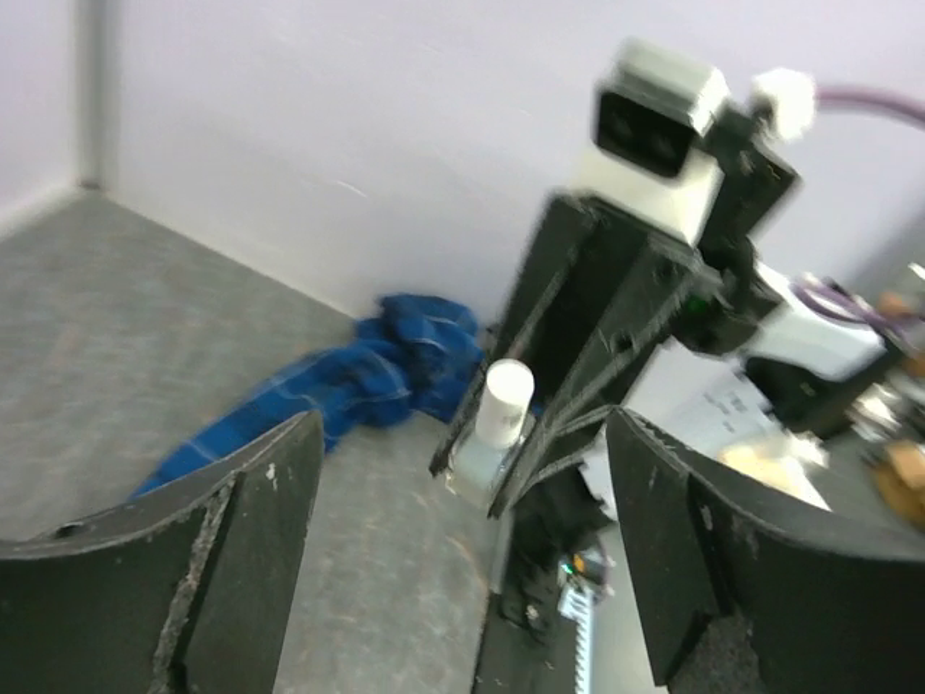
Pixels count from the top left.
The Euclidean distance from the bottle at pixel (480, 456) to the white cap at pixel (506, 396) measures 3cm.
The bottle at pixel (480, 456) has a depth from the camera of 20cm.
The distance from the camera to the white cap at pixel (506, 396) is 18cm.
